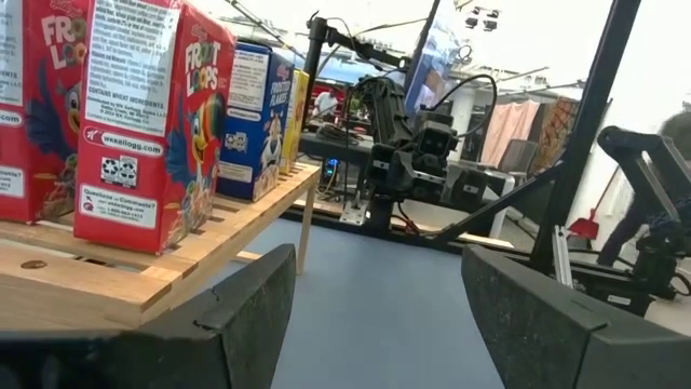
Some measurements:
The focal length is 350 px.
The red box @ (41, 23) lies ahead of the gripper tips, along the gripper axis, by 8 centimeters.
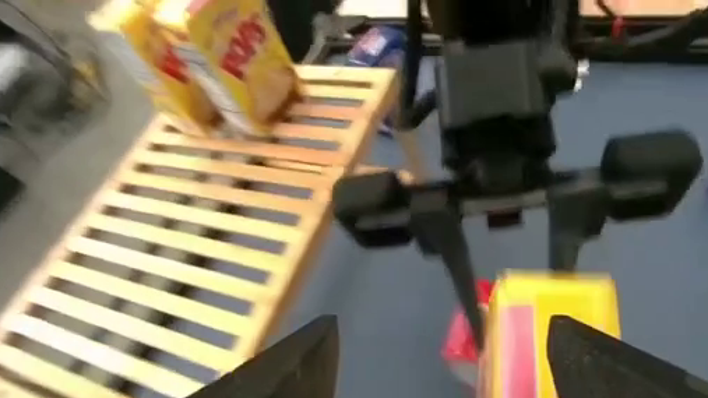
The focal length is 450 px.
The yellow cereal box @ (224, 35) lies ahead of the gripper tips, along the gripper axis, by 30 centimeters.
